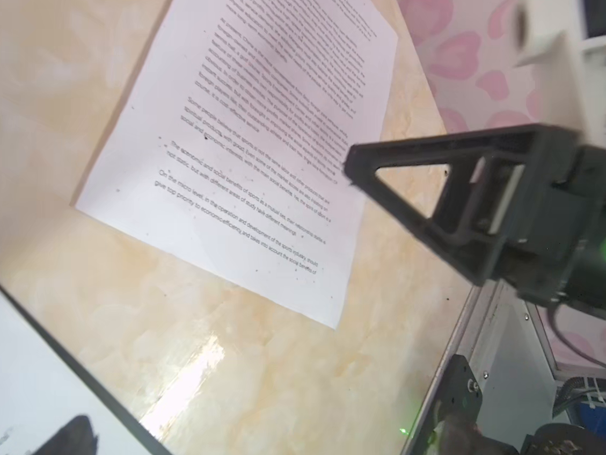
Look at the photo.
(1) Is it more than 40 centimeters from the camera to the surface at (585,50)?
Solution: no
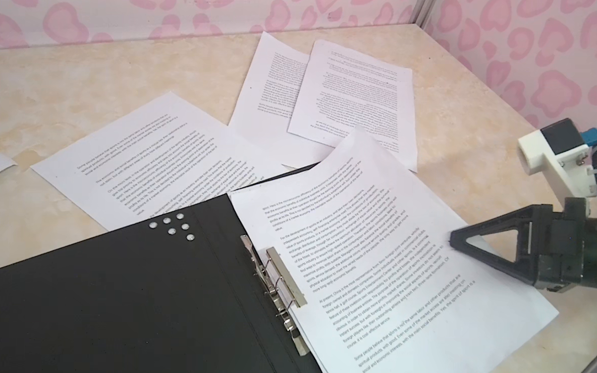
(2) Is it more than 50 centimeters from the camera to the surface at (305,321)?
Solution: no
